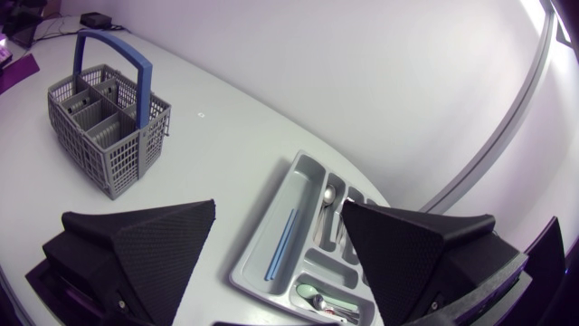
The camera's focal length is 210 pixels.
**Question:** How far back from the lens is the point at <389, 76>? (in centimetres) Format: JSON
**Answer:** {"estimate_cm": 60.3}

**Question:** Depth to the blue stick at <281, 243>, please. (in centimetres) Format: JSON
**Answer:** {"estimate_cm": 35.0}

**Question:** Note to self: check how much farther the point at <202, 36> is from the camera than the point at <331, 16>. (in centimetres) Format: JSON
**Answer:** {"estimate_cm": 11.7}

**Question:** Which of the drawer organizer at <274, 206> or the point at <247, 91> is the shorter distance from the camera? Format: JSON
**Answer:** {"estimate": "drawer organizer at <274, 206>"}

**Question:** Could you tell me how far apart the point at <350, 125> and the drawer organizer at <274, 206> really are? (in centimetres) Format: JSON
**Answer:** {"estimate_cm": 50.1}

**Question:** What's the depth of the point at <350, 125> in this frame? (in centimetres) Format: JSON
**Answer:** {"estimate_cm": 72.8}

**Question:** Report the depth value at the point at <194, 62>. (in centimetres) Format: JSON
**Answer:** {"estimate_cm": 72.7}

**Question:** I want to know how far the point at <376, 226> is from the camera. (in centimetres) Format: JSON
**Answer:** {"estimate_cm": 6.9}

